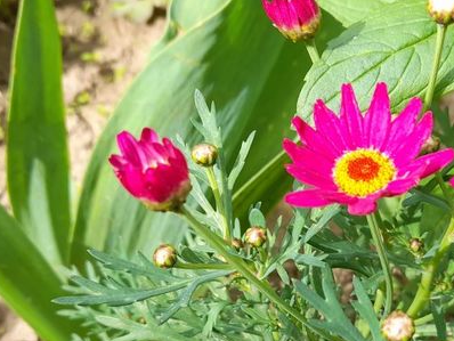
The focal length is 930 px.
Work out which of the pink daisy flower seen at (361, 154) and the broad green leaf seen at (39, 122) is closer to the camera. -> Going with the pink daisy flower.
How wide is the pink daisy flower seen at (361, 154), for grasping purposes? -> My estimate is 0.040 meters.
